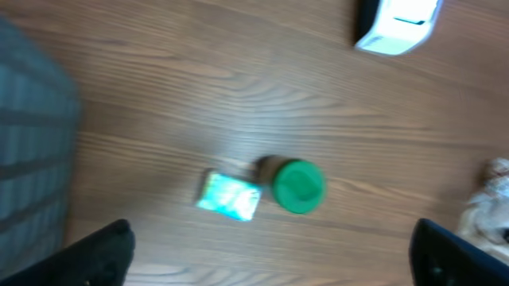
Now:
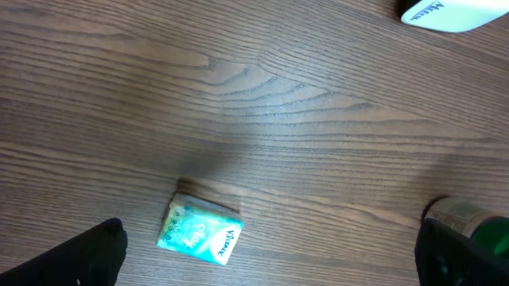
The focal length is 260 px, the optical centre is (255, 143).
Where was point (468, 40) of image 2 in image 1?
[402, 60]
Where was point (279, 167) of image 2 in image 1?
[282, 149]
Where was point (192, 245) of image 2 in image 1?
[223, 206]
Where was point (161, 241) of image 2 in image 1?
[202, 201]
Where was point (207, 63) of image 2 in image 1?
[230, 75]
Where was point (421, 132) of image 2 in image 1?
[380, 123]
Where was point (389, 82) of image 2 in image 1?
[354, 88]
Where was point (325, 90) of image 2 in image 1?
[311, 94]
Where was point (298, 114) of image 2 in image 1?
[294, 110]
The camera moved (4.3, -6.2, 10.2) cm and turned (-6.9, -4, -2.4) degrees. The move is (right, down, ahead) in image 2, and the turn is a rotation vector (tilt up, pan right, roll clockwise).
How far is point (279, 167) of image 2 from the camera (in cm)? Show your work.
In image 1: (282, 149)
Lens distortion: small
With the camera's turn undone = (282, 149) rotated by (6.9, 4, 2.4) degrees = (301, 119)
Parallax in y = 119 - 167 = -48 px
Pixels from centre = 119 - 143 = -24 px
Depth = (focal length * move down - pixels from centre * move ahead) / parallax = (260 * (-6.2) - (-24) * 10.2) / (-48) = (-1612 - (-244.8)) / (-48) = -1367.2 / (-48) = 28.5 cm
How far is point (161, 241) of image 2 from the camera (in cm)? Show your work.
In image 1: (202, 201)
Lens distortion: small
With the camera's turn undone = (202, 201) rotated by (6.9, 4, 2.4) degrees = (220, 167)
Parallax in y = 167 - 241 = -74 px
Pixels from centre = 167 - 143 = 24 px
Depth = (focal length * move down - pixels from centre * move ahead) / parallax = (260 * (-6.2) - 24 * 10.2) / (-74) = (-1612 - 244.8) / (-74) = -1856.8 / (-74) = 25.1 cm
